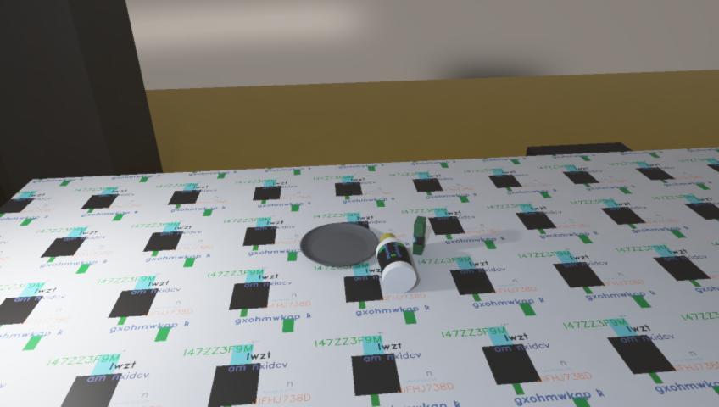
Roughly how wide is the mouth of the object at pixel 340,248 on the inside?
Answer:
approximately 15.0 cm
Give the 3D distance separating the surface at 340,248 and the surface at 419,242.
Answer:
approximately 15.6 cm
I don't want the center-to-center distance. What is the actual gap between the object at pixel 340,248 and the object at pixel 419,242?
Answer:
approximately 6.8 cm
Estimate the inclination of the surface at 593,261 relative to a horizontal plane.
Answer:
approximately 0°
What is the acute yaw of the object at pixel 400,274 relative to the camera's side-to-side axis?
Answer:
approximately 84°
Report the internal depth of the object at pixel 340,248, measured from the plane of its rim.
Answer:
approximately 0.9 cm
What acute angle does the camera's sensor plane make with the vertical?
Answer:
approximately 28°
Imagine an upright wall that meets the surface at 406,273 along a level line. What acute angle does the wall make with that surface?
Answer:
approximately 1°
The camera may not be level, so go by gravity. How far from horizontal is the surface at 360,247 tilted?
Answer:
approximately 0°
